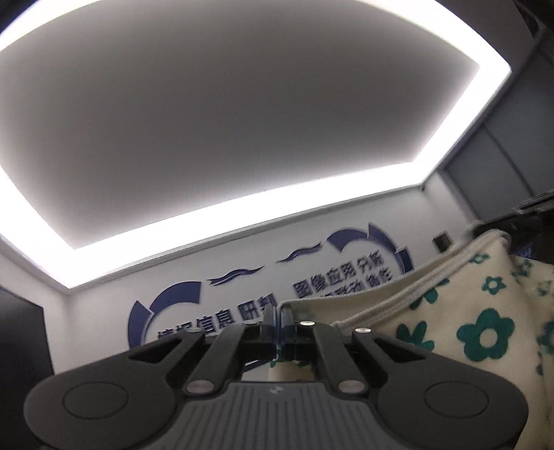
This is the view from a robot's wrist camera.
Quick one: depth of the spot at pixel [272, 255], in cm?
The spot at pixel [272, 255] sits about 306.3 cm away.
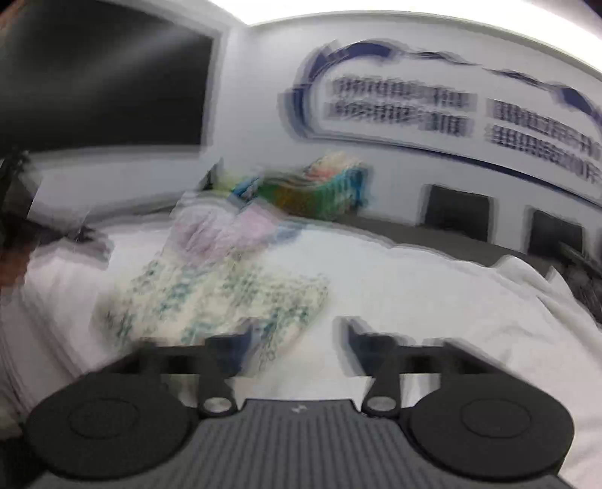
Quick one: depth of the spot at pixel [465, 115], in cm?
The spot at pixel [465, 115] sits about 202.8 cm away.
